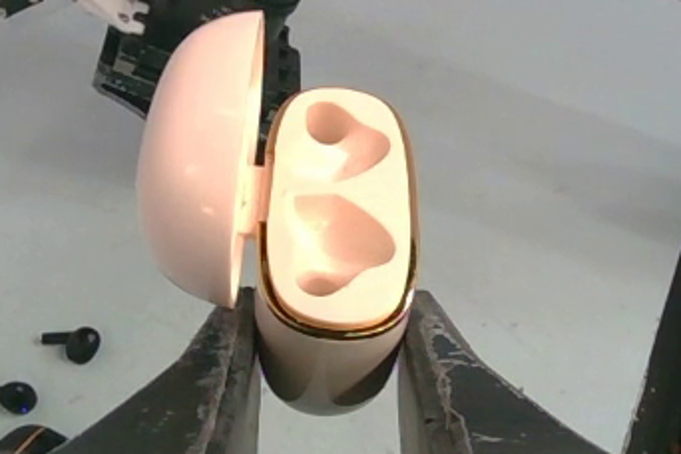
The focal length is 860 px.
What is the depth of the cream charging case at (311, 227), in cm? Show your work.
Physical span ≈ 4.8 cm
Edge pixels: (165, 70), (403, 325)
Span in the image = √((403 − 165)² + (325 − 70)²) = 349 px
Distance from the camera = focal length × physical span / span in the image = 860 × 4.8 / 349 = 11.8 cm
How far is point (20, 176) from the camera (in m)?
0.512
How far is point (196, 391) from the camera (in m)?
0.098
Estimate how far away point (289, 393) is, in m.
0.126
